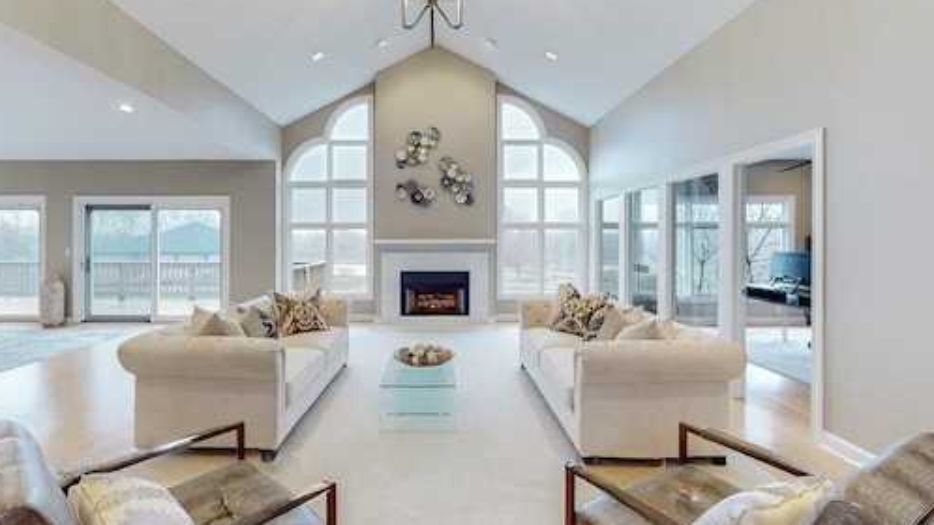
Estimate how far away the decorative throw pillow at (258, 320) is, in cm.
388.6
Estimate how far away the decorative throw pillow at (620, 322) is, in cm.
368.4
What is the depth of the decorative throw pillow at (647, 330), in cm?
328.7
